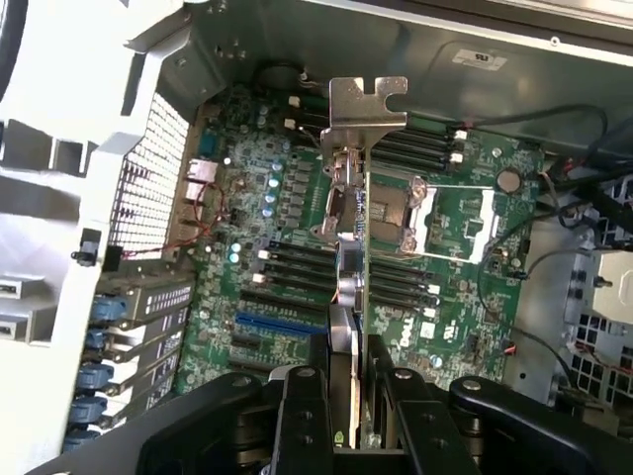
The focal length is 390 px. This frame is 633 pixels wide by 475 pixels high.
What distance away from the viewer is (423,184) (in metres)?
0.339

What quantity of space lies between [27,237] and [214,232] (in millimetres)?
183

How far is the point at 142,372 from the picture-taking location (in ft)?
0.886

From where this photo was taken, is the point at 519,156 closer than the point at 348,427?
No

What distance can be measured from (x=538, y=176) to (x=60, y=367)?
1.221 feet

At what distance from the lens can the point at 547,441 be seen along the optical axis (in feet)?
0.271

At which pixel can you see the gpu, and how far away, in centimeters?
(353,288), 15.0 centimeters

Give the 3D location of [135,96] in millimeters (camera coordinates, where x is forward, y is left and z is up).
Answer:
(216, 101, 81)

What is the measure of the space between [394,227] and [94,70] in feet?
1.069

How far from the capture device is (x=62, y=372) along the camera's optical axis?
0.192m

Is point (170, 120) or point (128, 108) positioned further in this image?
point (170, 120)

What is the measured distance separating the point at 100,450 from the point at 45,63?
0.434m

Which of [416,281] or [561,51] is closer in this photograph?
[561,51]

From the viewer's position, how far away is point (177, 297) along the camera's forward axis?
30.4 cm

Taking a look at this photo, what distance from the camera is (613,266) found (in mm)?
260

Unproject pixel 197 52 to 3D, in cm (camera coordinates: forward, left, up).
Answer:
(23.5, 7.2, 11.5)

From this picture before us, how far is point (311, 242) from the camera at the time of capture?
346mm

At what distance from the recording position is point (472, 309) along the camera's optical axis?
34.1cm
